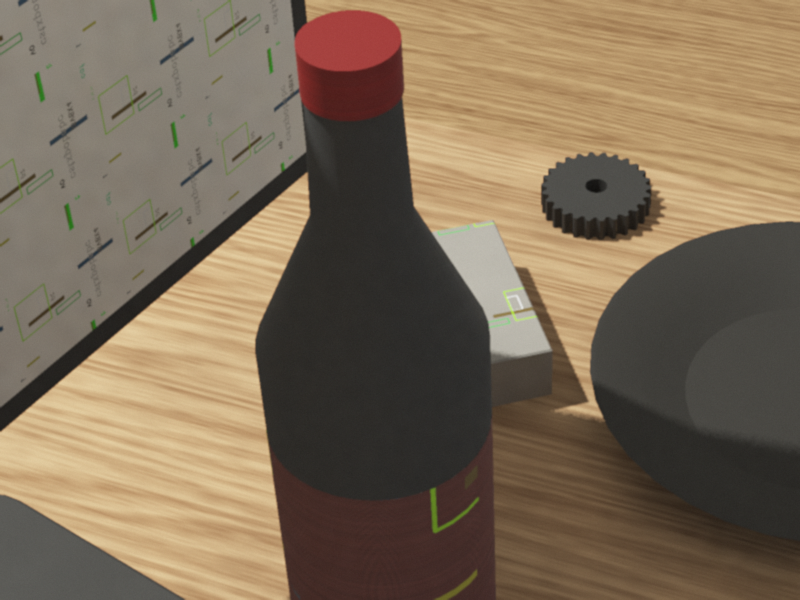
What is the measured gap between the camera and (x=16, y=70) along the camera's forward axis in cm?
57.7

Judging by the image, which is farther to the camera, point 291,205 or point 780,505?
point 291,205

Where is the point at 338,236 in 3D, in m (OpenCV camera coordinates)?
(-0.018, -0.019, 0.531)

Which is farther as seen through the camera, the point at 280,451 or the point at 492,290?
the point at 492,290

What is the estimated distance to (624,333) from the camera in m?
0.818

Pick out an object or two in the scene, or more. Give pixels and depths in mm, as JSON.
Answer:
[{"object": "bottle", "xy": [374, 354], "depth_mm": 544}]

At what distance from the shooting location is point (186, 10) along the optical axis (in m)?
0.636

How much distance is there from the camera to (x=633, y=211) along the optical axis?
34.99 inches

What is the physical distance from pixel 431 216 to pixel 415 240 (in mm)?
372

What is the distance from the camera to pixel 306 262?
1.786 feet

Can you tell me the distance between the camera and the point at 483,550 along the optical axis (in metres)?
0.624

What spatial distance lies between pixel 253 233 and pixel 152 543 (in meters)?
0.203

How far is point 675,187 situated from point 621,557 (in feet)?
0.805

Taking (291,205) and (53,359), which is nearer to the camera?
(53,359)

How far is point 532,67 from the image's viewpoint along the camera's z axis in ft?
7.667

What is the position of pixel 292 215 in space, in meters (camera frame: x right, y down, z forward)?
(-0.055, -0.043, 0.918)

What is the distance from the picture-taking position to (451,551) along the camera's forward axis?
0.604 metres

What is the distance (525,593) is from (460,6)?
1.794 meters
